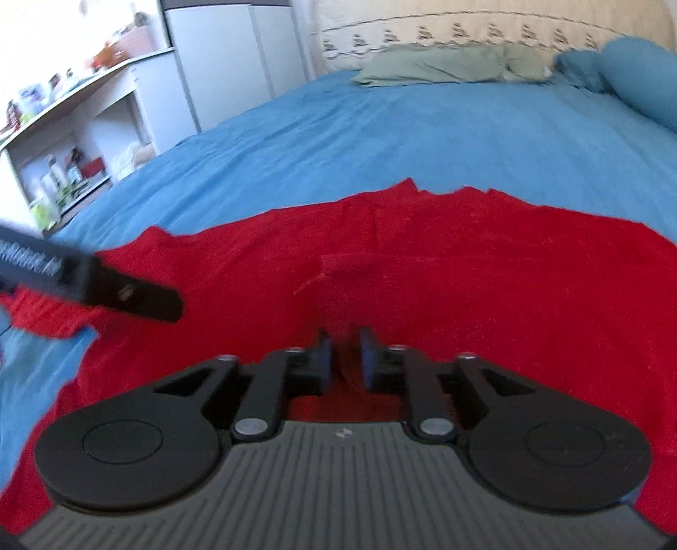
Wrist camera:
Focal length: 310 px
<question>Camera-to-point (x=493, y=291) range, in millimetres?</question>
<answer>139</answer>
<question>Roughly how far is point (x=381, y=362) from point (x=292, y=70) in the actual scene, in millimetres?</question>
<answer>1715</answer>
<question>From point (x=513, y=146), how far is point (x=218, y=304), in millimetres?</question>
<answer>332</answer>
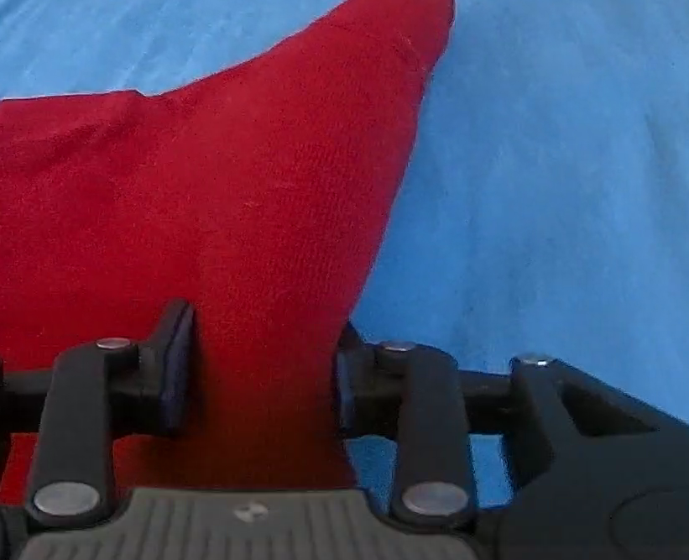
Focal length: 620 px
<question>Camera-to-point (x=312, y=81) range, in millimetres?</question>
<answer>154</answer>
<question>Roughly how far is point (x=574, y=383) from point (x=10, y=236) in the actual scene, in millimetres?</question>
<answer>180</answer>
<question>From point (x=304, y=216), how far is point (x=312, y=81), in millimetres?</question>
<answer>44</answer>
